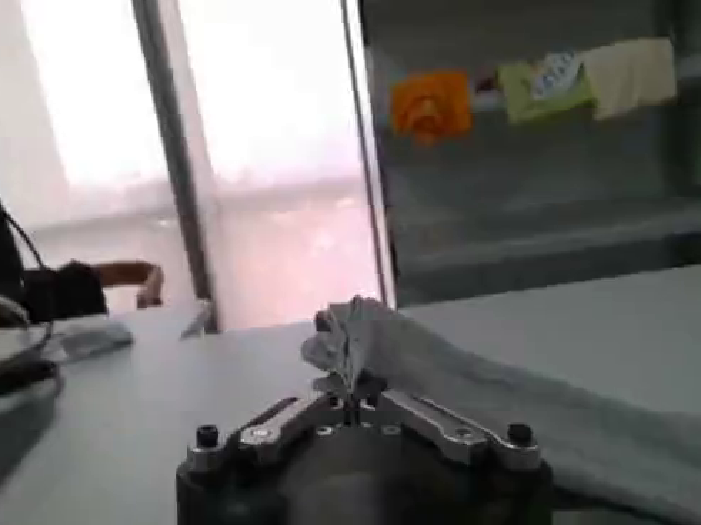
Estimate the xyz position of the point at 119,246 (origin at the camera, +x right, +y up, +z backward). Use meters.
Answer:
(-0.921, 0.065, -1.811)

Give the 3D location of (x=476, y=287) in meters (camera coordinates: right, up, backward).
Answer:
(0.402, -0.082, -1.554)

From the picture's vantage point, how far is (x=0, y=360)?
66.6 cm

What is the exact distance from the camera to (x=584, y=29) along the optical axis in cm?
146.7

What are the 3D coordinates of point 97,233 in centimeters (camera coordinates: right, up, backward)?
(-100.3, 11.6, -179.9)

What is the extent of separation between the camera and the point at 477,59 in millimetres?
1478

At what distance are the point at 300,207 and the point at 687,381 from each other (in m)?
1.461

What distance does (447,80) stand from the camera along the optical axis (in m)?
1.109

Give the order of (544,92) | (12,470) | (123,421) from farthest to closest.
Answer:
(544,92), (123,421), (12,470)

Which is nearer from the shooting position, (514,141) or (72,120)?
(514,141)

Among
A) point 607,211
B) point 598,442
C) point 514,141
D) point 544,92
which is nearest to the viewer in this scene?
point 598,442

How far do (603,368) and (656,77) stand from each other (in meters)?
0.975

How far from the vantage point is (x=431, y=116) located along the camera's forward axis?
110.2 cm

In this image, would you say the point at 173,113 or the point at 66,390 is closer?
the point at 66,390

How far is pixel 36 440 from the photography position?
0.436m

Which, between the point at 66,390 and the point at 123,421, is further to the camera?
the point at 66,390

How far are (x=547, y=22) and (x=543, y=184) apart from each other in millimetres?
484

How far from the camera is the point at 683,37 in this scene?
1398 mm

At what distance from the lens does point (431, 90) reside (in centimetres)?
110.0

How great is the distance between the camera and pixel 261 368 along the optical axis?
52.8cm

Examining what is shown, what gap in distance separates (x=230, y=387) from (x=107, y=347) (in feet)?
0.899

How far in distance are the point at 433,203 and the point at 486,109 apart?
44.1cm

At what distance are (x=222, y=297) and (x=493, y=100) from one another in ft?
4.000
